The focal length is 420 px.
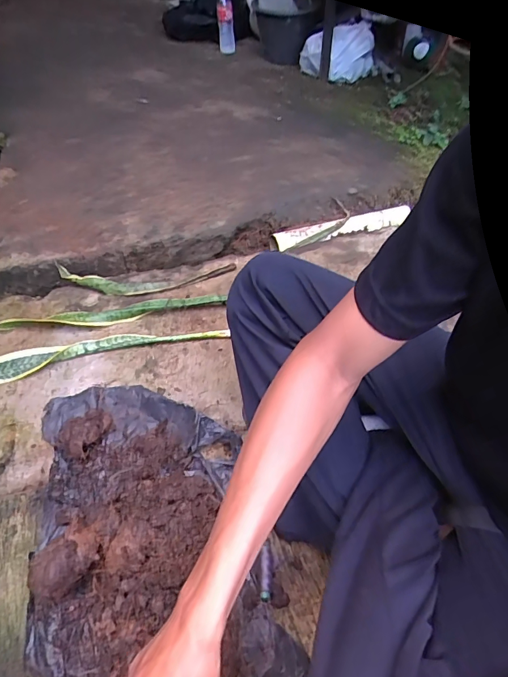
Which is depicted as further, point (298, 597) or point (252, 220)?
point (252, 220)

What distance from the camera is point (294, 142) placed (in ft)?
4.400

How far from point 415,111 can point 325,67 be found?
37.4 cm

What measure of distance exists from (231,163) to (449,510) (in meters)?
1.123

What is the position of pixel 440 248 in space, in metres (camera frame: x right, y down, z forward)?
(0.135, -0.065, 0.301)

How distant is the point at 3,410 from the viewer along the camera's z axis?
72.1cm

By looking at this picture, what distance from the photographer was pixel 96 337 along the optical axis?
809mm

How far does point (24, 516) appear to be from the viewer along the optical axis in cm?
59.5

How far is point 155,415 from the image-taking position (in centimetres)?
68.6

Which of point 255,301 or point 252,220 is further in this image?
point 252,220

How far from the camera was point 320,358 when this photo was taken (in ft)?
1.194

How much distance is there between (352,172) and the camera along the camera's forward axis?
122.3cm

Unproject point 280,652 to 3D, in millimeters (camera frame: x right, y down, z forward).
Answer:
(30, 359, 475)

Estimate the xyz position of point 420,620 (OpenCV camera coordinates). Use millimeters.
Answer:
(146, 247, 365)

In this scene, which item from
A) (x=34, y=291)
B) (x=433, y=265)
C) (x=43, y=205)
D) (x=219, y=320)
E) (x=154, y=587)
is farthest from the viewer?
(x=43, y=205)

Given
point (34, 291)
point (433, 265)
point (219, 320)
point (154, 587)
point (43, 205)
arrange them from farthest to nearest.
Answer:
point (43, 205) > point (34, 291) > point (219, 320) > point (154, 587) > point (433, 265)

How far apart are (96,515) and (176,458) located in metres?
0.129

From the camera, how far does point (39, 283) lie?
1.024m

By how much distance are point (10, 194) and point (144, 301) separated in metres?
0.679

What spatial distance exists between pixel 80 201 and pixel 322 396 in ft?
3.533

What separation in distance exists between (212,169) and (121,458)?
93.4 cm

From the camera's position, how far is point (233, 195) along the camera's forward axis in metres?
1.146

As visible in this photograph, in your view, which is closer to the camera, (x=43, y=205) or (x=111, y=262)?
(x=111, y=262)
